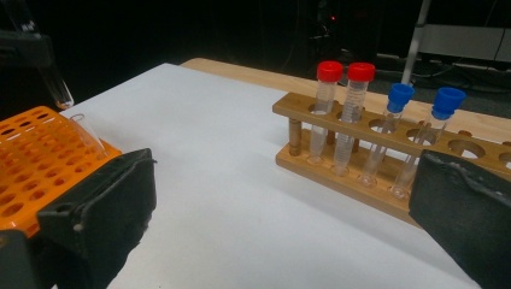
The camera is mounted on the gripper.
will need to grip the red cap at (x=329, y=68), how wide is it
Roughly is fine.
0.02 m

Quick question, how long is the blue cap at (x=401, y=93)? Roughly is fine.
0.02 m

